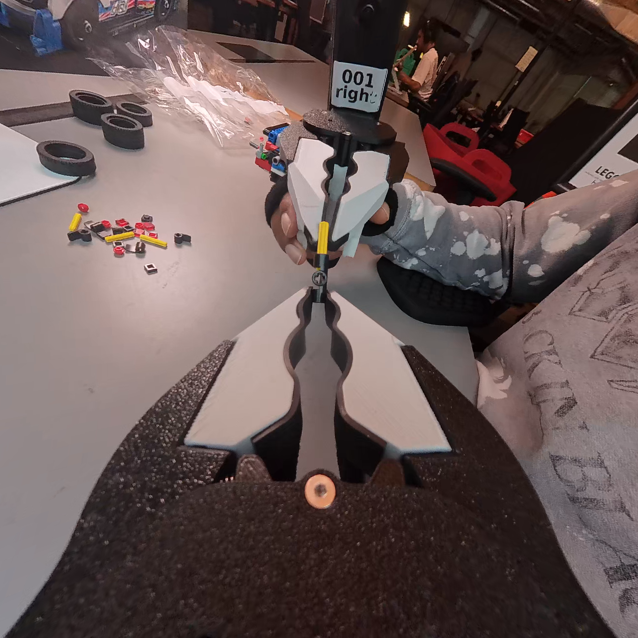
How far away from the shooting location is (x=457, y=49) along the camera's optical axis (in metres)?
4.076

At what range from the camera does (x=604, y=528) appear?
15.9cm

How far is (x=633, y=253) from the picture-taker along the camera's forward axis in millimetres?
223

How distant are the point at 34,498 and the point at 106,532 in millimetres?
136

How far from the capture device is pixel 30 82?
0.353 metres

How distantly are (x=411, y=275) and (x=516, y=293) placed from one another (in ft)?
0.466

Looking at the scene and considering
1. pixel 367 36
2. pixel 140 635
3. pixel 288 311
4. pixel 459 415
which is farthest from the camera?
pixel 367 36

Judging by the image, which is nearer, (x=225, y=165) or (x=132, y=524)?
(x=132, y=524)

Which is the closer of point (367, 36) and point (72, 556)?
point (72, 556)

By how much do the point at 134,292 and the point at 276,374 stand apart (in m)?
0.197

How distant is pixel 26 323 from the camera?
0.176m

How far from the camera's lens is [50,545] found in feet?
0.402

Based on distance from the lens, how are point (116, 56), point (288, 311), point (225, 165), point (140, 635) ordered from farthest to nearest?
point (116, 56) → point (225, 165) → point (288, 311) → point (140, 635)

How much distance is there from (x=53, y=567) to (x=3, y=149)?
358 mm

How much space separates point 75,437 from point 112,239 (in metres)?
0.171

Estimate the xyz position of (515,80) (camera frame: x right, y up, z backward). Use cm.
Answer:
(315.8, 382.4, -429.3)

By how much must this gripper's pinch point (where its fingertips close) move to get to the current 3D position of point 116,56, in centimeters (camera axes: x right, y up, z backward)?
(-33.1, 41.5, -28.5)

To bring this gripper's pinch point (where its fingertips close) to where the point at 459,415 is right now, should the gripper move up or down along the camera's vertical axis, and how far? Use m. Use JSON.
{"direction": "down", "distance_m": 0.040}

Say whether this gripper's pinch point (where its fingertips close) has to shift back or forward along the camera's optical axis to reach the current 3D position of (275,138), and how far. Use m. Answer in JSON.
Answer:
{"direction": "forward", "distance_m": 0.205}

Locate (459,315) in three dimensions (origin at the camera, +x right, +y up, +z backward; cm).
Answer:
(18.2, 0.5, -34.7)

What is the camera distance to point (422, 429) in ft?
0.222

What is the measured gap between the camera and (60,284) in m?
0.200

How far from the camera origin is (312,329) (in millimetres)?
263

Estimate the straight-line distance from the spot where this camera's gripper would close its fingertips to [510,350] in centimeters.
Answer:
25.2

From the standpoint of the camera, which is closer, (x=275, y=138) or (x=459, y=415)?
(x=459, y=415)

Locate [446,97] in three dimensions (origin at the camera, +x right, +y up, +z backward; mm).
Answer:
(1460, 2534, -3058)

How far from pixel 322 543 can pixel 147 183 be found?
385mm
